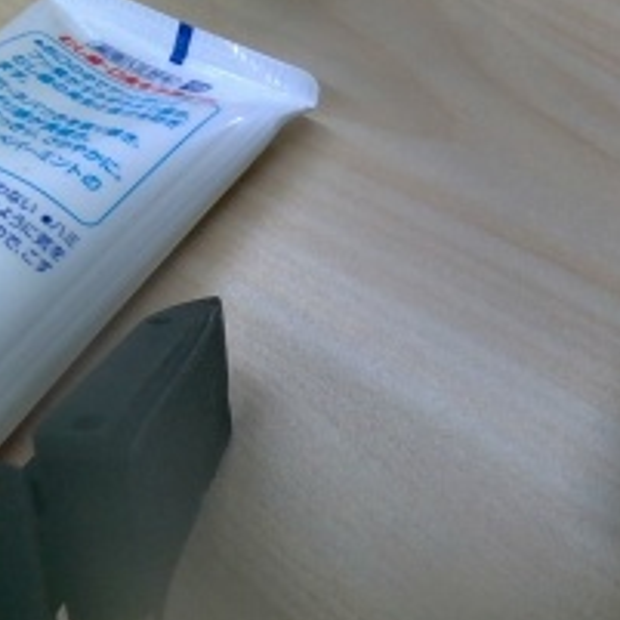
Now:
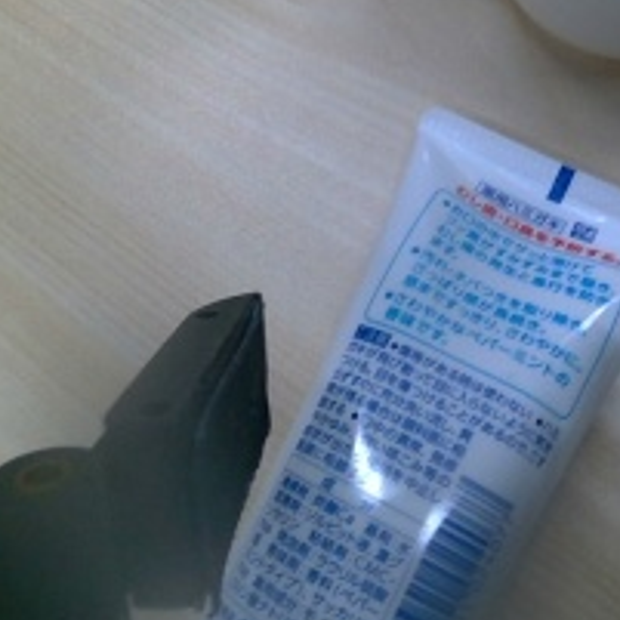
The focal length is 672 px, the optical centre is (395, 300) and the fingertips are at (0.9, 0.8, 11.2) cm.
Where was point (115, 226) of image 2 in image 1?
out of view
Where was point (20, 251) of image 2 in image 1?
out of view
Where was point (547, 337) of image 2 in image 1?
[88, 144]
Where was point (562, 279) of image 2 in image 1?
[142, 109]
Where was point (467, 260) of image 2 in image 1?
[37, 86]
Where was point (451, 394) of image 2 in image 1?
out of view
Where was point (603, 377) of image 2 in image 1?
[159, 196]
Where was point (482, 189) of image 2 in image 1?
[96, 45]
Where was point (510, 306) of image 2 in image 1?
[66, 123]
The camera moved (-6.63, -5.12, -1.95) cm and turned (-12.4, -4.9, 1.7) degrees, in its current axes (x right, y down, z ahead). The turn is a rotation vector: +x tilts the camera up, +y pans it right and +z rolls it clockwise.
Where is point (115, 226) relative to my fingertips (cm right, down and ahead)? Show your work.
Match in image 1: out of view, so can't triangulate
Depth ≈ 15.6 cm
Right of the camera = (x - centre x) × depth / focal length = (115 - 395) × 15.6 / 672 = -6.5 cm
Down from the camera = (y - centre y) × depth / focal length = (226 - 300) × 15.6 / 672 = -1.7 cm
Offset = (right, down, depth) - fingertips = (-6.5, -1.7, 15.6) - (0.9, 0.8, 11.2) = (-7.4, -2.5, 4.4) cm
If I closed now, would that point be between the fingertips? no
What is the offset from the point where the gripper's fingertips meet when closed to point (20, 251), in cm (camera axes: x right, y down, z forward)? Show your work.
Match in image 1: out of view, so can't triangulate
Depth ≈ 15.8 cm
Right of the camera = (x - centre x) × depth / focal length = (20 - 395) × 15.8 / 672 = -8.8 cm
Down from the camera = (y - centre y) × depth / focal length = (251 - 300) × 15.8 / 672 = -1.2 cm
Offset = (right, down, depth) - fingertips = (-8.8, -1.2, 15.8) - (0.9, 0.8, 11.2) = (-9.7, -2.0, 4.6) cm
If I closed now, would that point be between the fingertips? no
